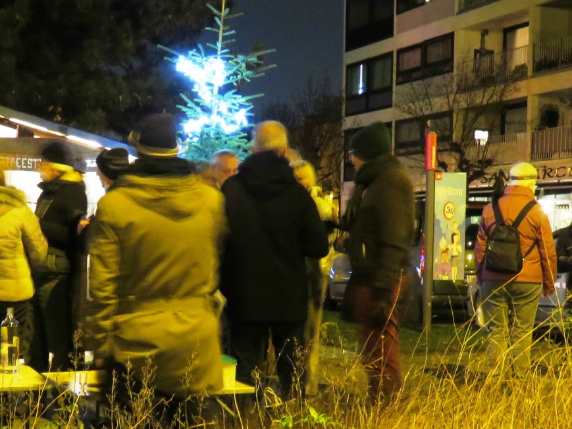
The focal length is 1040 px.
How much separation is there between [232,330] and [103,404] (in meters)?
1.11

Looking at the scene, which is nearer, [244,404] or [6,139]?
[244,404]

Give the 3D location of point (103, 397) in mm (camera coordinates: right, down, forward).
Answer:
(-797, 799, 4446)

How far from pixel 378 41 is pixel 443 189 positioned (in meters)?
35.8

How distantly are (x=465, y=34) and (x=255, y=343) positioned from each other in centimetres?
3973

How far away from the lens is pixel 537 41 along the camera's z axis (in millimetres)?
39607

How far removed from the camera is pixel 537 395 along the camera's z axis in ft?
15.1

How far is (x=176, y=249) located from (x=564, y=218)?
112 feet

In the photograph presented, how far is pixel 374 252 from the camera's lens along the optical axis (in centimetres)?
625

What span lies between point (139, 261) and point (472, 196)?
3114 cm

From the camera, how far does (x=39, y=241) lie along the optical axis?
6.72 metres

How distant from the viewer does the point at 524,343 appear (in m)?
5.39

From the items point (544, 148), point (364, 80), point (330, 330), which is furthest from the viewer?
point (364, 80)

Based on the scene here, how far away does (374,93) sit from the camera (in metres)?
49.9

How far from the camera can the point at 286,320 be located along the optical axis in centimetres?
540

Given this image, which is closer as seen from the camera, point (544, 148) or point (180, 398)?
point (180, 398)

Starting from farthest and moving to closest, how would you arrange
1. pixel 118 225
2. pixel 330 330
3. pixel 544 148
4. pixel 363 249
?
pixel 544 148, pixel 330 330, pixel 363 249, pixel 118 225

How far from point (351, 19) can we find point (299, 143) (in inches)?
257

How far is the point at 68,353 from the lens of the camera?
7.96m

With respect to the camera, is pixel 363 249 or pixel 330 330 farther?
pixel 330 330

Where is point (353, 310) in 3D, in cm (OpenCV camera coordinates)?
(41, 58, 630)

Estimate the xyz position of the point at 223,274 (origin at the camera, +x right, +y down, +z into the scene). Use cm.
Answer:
(-33, 31, 536)

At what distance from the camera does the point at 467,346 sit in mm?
5678
